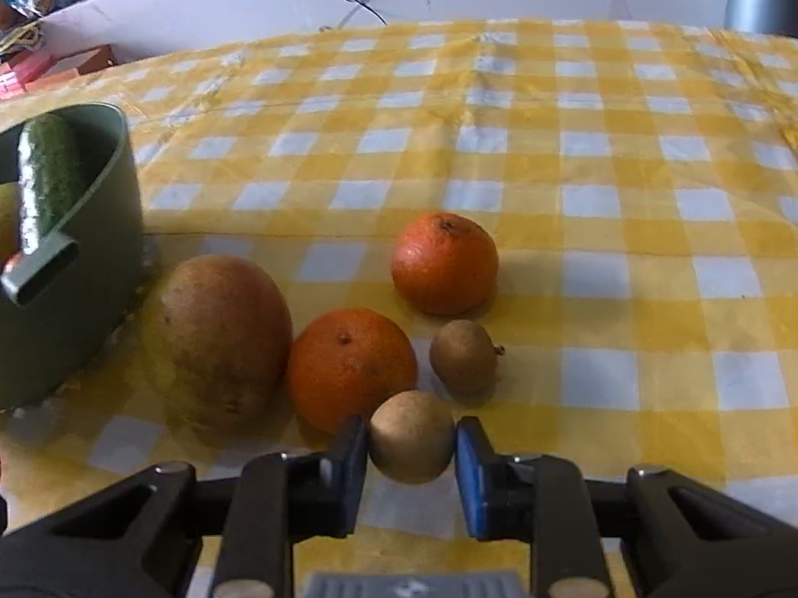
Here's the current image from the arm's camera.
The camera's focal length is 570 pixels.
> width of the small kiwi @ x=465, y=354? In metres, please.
0.028 m.
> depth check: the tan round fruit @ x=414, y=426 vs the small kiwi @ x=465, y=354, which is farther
The small kiwi.
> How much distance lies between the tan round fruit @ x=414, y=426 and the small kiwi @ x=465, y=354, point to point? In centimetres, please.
7.2 cm.
